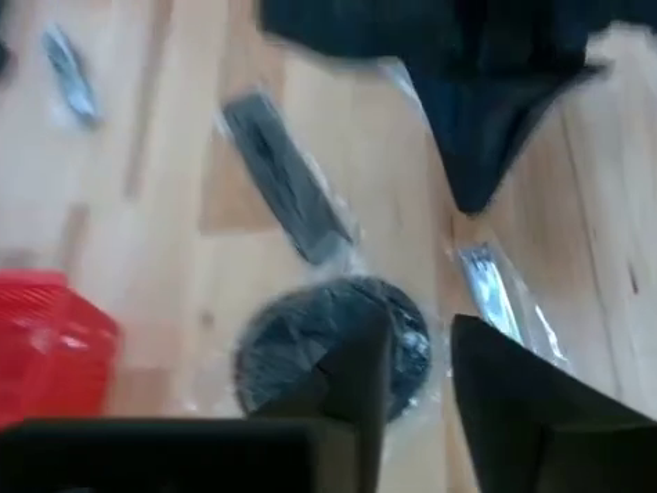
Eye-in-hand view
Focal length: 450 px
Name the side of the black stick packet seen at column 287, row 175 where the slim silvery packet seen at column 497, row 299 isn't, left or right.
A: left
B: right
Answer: A
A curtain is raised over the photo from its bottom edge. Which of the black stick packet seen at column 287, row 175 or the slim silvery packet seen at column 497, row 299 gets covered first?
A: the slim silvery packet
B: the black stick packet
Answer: A
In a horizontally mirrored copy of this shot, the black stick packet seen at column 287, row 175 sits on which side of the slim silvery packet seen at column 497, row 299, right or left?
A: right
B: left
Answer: A
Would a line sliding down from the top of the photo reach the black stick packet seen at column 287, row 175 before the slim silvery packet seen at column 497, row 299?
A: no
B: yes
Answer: B
